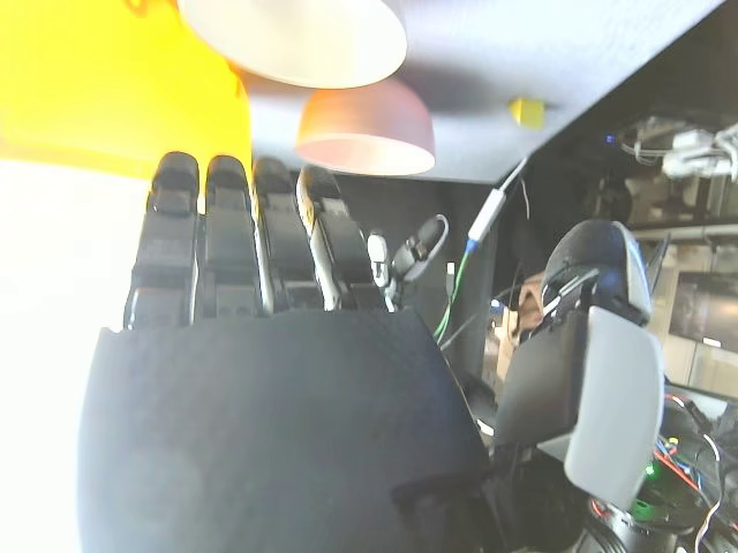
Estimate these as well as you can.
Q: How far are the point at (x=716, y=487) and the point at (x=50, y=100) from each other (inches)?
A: Somewhere around 20.2in.
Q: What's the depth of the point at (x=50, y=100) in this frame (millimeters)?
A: About 182mm.
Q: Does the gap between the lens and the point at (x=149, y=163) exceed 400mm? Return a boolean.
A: false
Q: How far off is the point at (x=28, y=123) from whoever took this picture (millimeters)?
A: Close to 175mm.
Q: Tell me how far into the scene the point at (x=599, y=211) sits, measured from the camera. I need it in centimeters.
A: Roughly 155.8cm from the viewpoint.
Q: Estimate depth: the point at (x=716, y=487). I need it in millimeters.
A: That's 268mm.
